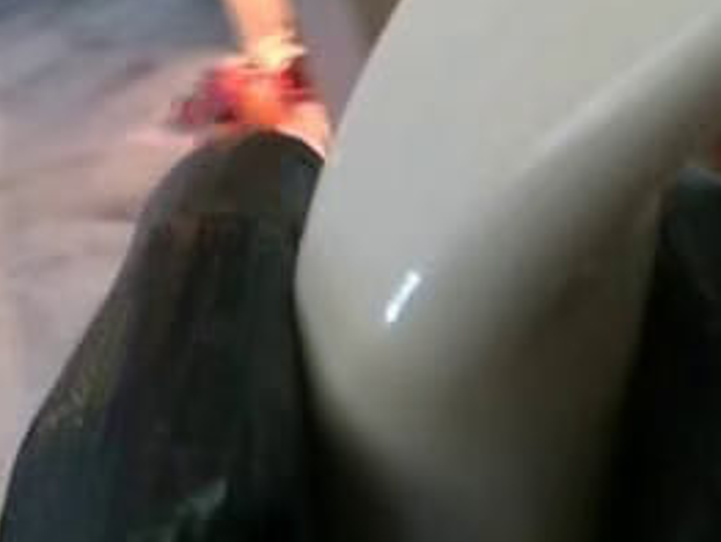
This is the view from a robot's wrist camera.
Query: How far away does the point at <571, 405> sit from the point where this was shot (inches)? Tell me briefly.
Result: 2.5 inches or so.
Query: What's the distance from my viewpoint to the point at <623, 320> (inches)? Tell me briefly.
Result: 2.4 inches, roughly.
Query: Measure how far the point at <444, 460> and the point at <414, 485> are from each other. (Unit: inches) Answer in a sentence.
Result: It's about 0.1 inches.
Query: What's the range from the camera to the point at <444, 460> (inches)? Tell me briefly.
Result: Approximately 2.5 inches.
Query: What's the range from the camera to the point at <323, 447> (inches)? Tell me briefly.
Result: About 2.6 inches from the camera.
Query: Let me know whether the point at <502, 515> is farther from the camera than 4 inches. Answer yes or no.
Result: no
